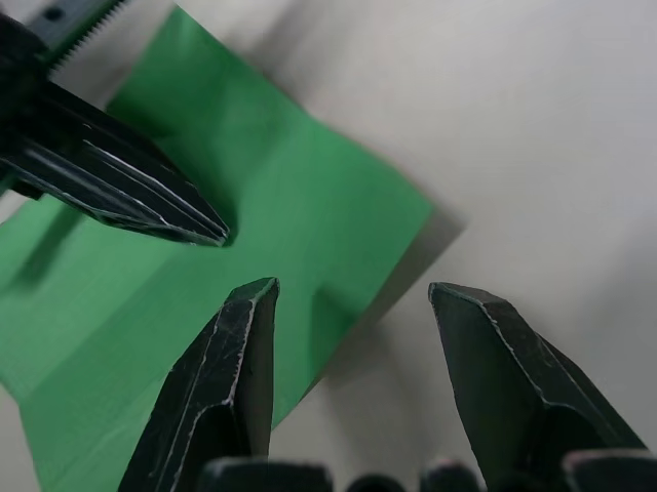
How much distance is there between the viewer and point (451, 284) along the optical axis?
10.0cm

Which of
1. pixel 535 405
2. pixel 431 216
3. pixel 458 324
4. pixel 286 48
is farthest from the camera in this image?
pixel 286 48

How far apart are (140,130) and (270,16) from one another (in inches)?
2.85

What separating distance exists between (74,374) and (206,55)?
0.127m

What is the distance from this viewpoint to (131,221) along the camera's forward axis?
0.124 m

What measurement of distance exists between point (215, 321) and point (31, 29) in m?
0.116

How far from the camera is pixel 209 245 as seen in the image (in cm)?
13.3

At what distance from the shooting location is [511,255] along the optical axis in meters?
0.107

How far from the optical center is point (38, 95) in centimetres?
11.9

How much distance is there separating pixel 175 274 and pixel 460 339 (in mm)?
95

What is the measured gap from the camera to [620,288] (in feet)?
0.316

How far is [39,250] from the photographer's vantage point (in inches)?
5.99

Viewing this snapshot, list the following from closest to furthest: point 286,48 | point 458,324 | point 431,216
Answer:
point 458,324, point 431,216, point 286,48

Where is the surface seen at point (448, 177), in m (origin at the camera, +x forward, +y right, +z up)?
(0.119, 0.035, 0.019)

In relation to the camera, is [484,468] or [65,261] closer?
[484,468]

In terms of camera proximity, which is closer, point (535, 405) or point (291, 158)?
point (535, 405)

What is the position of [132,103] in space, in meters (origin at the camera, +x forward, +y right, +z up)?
(0.156, -0.077, 0.055)

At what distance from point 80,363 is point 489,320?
13.1 cm

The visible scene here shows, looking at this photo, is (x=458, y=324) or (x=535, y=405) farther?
(x=458, y=324)

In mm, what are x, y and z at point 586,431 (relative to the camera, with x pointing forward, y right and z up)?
(57, 37, -27)

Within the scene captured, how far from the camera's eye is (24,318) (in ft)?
0.481

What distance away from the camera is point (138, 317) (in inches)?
5.30

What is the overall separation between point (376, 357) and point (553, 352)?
50 mm
